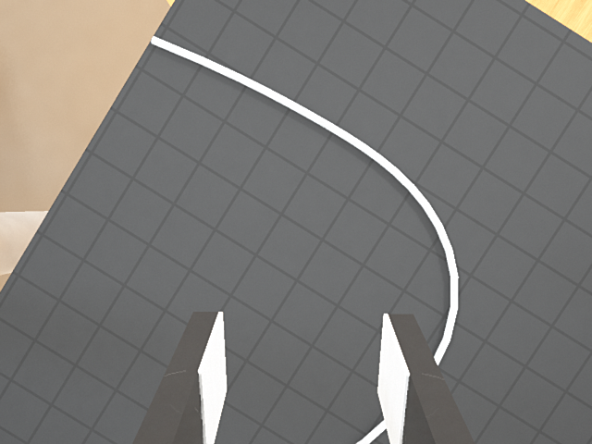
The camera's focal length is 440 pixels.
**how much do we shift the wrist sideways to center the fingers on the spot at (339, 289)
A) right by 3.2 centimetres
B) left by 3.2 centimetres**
A

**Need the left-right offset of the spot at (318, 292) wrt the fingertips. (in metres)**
Right by 0.015 metres.

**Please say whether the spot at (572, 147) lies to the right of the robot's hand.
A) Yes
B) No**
A

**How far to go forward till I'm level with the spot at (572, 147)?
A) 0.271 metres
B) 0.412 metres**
A

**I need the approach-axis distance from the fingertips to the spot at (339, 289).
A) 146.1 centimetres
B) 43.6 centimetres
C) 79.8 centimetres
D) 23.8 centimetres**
D

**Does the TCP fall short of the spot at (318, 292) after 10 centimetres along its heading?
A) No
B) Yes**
B

